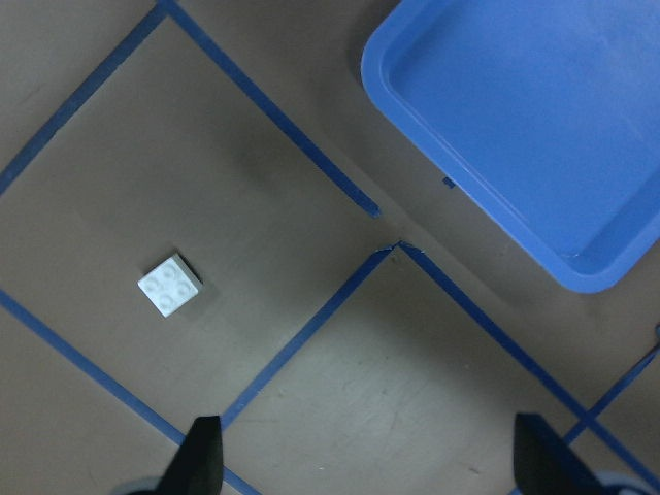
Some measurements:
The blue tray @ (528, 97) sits 37 centimeters from the camera.
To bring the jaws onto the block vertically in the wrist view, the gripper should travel 1 centimeter up.
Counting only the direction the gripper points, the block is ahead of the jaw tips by 20 centimeters.
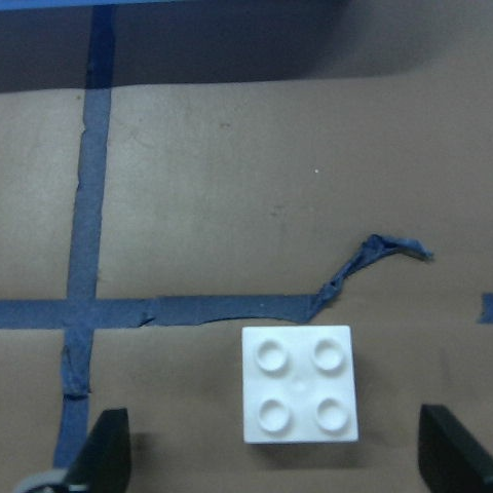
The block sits 13 centimeters from the camera.
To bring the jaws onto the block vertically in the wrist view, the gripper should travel 2 centimeters up.
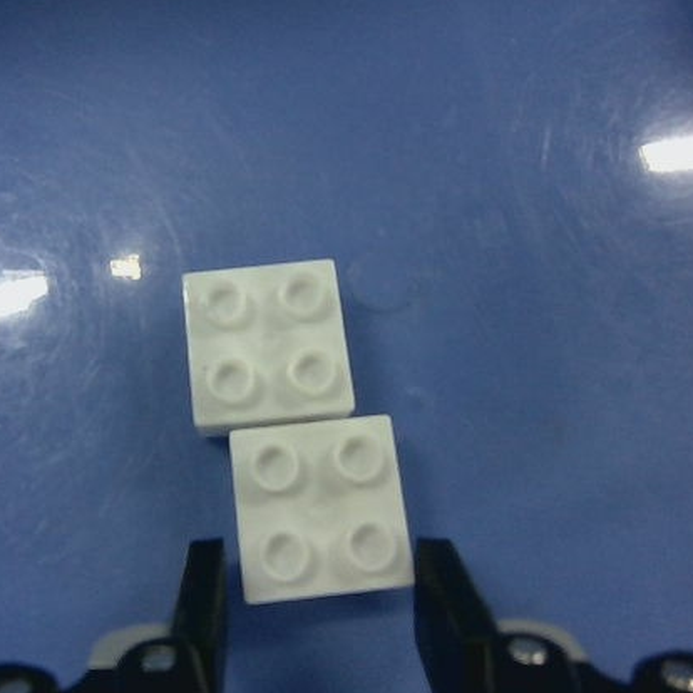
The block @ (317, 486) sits 15 centimeters from the camera.
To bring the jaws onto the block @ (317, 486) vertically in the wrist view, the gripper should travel 3 centimeters up.
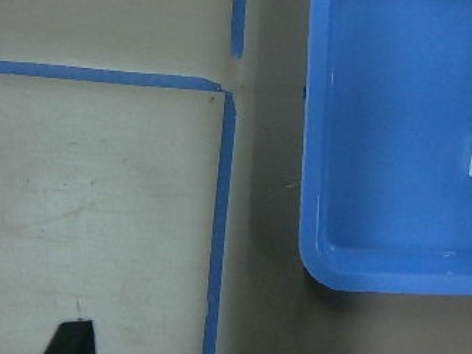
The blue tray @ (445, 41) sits 52 centimeters from the camera.
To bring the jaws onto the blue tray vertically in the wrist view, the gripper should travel 6 centimeters up.
